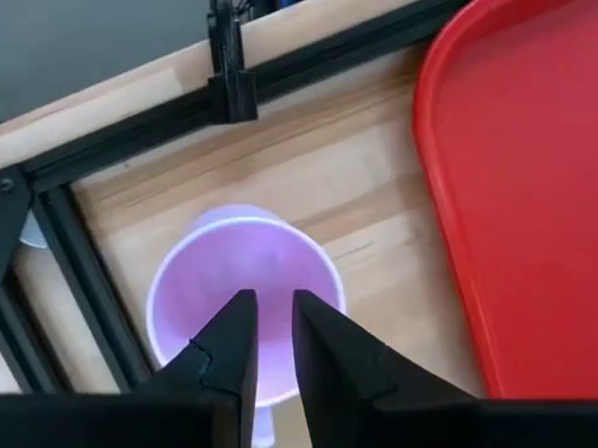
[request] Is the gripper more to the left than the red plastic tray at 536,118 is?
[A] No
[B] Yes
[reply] B
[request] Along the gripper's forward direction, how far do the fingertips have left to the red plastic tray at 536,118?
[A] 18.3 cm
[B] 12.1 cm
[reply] A
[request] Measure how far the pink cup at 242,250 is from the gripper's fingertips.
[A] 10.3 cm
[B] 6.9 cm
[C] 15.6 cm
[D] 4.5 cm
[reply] C
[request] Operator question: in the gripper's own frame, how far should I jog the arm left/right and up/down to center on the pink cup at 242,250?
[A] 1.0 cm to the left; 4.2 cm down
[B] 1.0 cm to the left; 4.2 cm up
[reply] A
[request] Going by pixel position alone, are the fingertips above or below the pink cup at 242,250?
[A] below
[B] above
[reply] A
